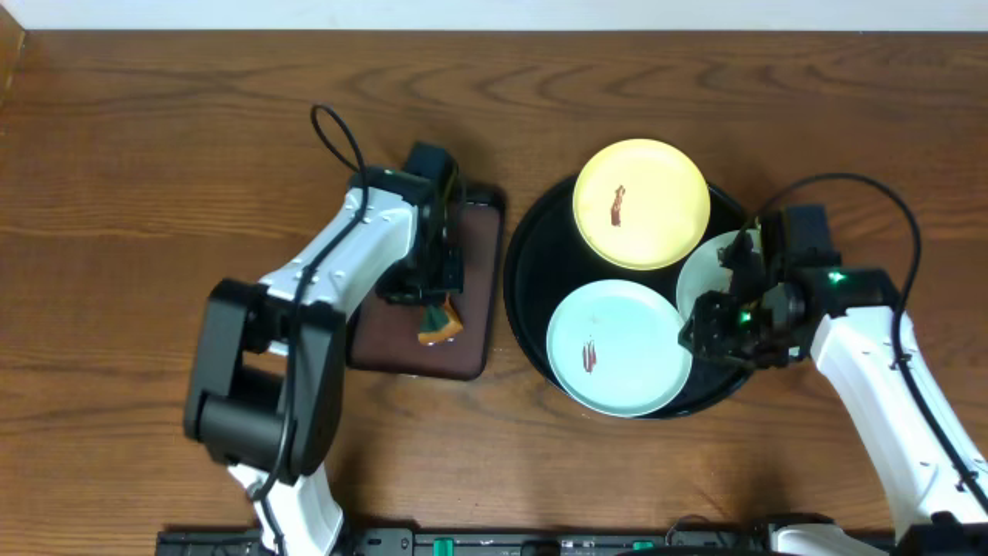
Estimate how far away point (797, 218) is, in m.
0.639
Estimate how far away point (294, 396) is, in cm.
47.4
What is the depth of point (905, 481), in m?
0.454
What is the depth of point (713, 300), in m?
0.734
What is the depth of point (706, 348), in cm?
71.8
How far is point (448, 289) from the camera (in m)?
0.805
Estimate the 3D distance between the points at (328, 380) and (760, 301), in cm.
43.3
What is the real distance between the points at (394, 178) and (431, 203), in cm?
4.1
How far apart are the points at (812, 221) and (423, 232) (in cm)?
36.1
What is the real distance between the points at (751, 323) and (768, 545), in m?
0.219
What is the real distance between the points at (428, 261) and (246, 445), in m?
0.322
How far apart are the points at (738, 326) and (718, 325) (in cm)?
2.4
